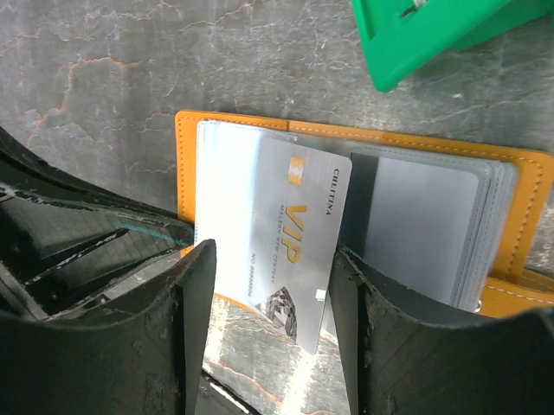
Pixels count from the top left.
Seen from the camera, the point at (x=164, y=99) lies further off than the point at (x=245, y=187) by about 3.9 centimetres.
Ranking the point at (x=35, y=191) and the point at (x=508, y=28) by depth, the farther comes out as the point at (x=35, y=191).
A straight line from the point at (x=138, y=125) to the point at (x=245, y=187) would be 10.2 centimetres long.
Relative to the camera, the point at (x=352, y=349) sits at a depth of 10.5 centimetres.
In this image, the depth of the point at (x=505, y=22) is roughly 10.4 centimetres.
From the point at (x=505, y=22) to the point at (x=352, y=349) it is 11.2 centimetres.
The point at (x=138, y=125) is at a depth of 22.1 centimetres.
